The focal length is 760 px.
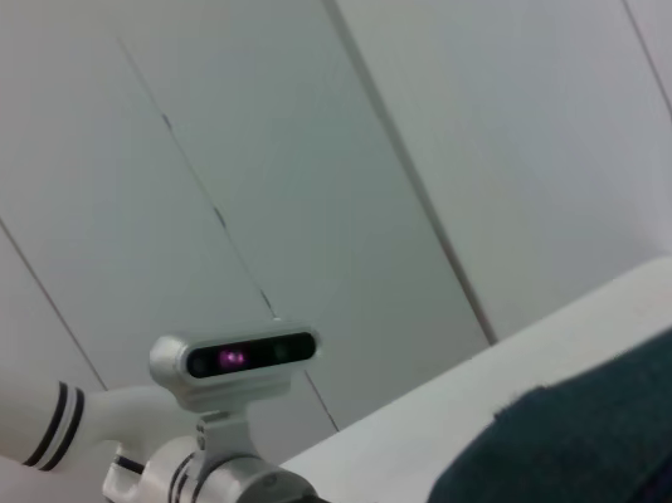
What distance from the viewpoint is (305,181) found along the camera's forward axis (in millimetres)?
1521

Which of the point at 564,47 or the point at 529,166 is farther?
the point at 529,166

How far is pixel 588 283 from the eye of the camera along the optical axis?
0.98 m

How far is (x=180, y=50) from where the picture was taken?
1.45 metres

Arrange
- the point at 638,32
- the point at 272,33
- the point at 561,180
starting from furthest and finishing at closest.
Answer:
the point at 272,33, the point at 561,180, the point at 638,32

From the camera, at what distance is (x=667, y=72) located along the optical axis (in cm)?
64.3

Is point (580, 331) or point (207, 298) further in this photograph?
point (207, 298)

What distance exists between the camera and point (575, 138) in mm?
825

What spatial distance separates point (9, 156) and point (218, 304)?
0.49 metres

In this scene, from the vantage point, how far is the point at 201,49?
4.766 feet

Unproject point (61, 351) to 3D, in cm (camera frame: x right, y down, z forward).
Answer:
(-55.4, 20.2, 152.9)

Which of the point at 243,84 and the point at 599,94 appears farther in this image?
the point at 243,84

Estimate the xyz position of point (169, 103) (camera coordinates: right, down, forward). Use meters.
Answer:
(-0.321, -0.285, 1.466)

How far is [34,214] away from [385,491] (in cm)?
107.3

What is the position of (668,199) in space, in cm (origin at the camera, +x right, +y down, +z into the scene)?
(31.2, -4.9, 72.9)

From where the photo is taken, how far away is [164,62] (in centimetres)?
145.0

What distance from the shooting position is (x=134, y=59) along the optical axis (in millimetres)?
1443

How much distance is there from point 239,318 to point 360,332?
254 millimetres

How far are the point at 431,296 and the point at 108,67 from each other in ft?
2.56

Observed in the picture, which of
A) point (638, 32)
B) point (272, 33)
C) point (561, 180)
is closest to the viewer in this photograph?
point (638, 32)

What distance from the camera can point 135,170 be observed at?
1.48m

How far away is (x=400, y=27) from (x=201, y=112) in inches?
19.07

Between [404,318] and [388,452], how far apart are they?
2.944 ft
